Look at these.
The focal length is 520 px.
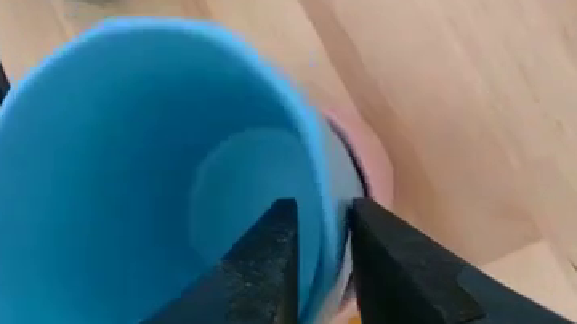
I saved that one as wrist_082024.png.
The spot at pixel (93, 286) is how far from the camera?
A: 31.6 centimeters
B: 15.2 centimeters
B
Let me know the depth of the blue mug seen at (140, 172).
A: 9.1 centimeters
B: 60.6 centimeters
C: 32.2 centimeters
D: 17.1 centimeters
D
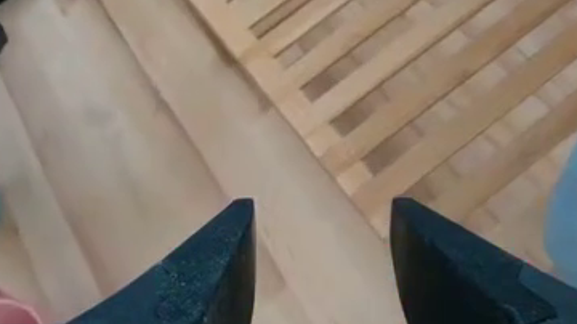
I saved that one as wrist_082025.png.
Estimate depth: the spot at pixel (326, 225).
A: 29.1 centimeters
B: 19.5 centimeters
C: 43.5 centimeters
C
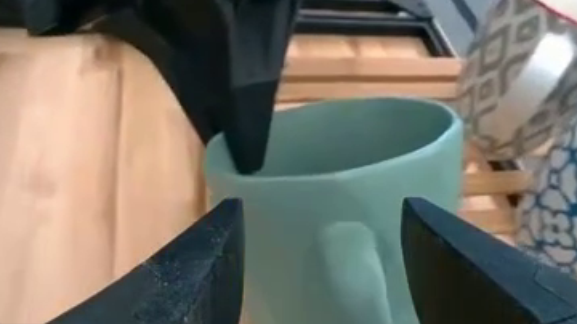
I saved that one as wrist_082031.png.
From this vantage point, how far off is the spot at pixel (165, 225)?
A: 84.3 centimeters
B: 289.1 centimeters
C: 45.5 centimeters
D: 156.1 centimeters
C
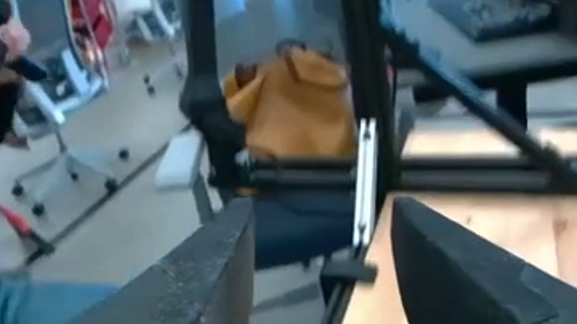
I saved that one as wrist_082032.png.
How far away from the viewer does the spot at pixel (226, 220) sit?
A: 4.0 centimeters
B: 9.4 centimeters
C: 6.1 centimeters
B
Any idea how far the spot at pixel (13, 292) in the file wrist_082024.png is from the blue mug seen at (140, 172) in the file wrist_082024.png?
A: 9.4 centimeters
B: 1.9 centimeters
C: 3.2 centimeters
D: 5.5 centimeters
D
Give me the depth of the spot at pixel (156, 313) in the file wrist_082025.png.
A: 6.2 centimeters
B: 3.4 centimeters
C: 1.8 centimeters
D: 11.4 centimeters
A
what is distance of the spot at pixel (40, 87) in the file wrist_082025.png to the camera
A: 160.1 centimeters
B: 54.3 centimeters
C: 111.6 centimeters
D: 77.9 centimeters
B
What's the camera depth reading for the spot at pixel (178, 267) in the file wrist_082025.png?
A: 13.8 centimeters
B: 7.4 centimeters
B
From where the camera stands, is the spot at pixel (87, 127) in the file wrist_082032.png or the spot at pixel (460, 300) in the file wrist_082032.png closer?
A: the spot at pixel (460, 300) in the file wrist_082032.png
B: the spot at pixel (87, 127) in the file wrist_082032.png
A
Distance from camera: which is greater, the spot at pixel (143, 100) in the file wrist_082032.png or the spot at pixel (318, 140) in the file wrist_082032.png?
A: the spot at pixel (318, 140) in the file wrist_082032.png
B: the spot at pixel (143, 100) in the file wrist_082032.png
B
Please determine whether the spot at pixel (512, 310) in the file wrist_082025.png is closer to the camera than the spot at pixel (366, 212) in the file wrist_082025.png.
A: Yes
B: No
A
